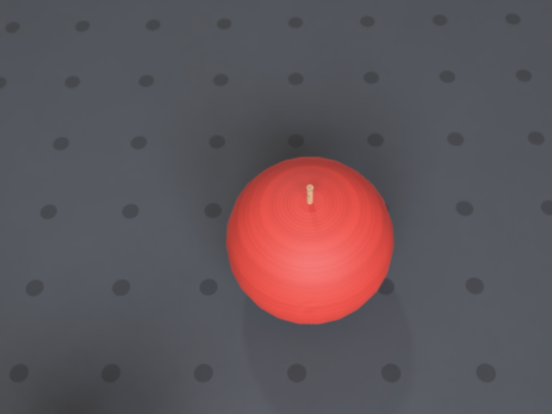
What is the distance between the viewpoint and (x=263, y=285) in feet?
0.947

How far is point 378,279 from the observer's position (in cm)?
29.5

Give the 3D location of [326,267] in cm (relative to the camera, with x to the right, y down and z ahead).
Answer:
(1.9, 2.3, 28.0)

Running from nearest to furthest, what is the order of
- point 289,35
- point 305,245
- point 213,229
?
point 305,245, point 213,229, point 289,35

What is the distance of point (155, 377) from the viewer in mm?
318

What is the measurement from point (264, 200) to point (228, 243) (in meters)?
0.026

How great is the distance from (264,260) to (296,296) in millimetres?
18

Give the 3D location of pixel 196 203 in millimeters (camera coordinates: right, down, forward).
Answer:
(-38, -1, 359)

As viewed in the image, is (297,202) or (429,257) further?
(429,257)

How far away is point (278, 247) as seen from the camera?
281mm

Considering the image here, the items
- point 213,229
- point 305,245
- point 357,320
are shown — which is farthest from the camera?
point 213,229

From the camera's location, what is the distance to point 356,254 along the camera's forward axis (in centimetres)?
28.3

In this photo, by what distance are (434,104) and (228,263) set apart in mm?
135

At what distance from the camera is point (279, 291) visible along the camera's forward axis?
0.939 feet

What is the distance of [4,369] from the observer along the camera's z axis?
0.322 meters

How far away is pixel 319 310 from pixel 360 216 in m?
0.039

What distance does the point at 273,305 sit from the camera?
29.3cm

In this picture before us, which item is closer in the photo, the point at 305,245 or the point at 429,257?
the point at 305,245

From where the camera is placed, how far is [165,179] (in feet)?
1.203

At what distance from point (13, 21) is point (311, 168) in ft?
0.731

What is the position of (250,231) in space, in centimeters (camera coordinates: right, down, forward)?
(-1.0, 0.9, 28.8)

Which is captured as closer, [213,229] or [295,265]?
[295,265]
